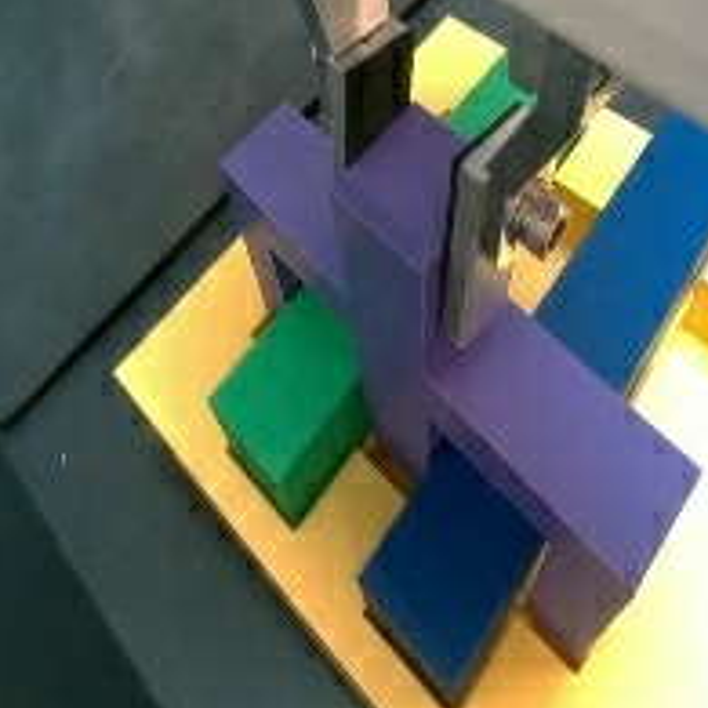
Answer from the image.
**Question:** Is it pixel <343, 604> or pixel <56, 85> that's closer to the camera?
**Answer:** Pixel <343, 604>.

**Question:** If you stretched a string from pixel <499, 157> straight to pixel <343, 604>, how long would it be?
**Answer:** Around 12.9 centimetres.

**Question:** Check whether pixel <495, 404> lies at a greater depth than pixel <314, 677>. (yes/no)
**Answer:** No.

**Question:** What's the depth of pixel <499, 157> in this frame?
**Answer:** Around 10.8 centimetres.

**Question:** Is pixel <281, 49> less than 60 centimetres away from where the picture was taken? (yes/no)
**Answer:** Yes.

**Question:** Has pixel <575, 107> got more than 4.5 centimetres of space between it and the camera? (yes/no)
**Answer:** Yes.

